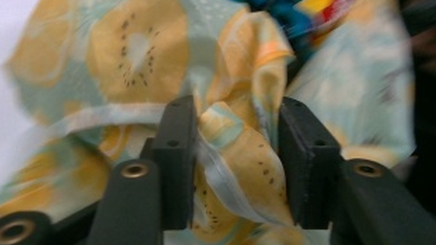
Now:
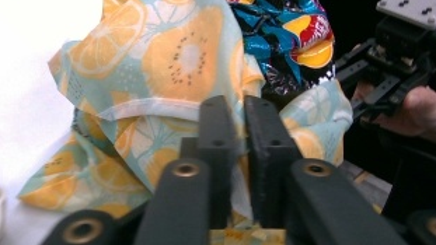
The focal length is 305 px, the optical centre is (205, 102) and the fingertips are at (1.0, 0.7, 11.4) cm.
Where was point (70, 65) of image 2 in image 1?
[16, 73]
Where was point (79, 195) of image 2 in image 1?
[57, 203]
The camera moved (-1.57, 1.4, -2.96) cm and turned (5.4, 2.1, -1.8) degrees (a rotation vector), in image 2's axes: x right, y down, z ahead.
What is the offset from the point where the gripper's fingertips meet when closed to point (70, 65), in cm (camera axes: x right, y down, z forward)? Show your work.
Match in image 1: (16, 73)
Lens distortion: small
Corrected for the turn = (16, 73) rotated by (-5.4, -2.1, 1.8) degrees = (2, 95)
Shift in x = 2 − 70 = -68 px
Pixels from centre = 2 − 205 = -203 px
Depth = (focal length × move right − pixels from centre × move ahead) / shift = (305 × (-1.57) − (-203) × (-2.96)) / (-68) = (-478.85 − 600.88) / (-68) = -1079.73 / (-68) = 15.9 cm
Right of the camera = (x − centre x) × depth / focal length = (70 − 205) × 15.9 / 305 = -7.0 cm
Down from the camera = (y − centre y) × depth / focal length = (65 − 102) × 15.9 / 305 = -1.9 cm
Offset = (right, down, depth) − fingertips = (-7.0, -1.9, 15.9) − (1.0, 0.7, 11.4) = (-8.0, -2.6, 4.5) cm
Would the fingertips close on that exact spot? no
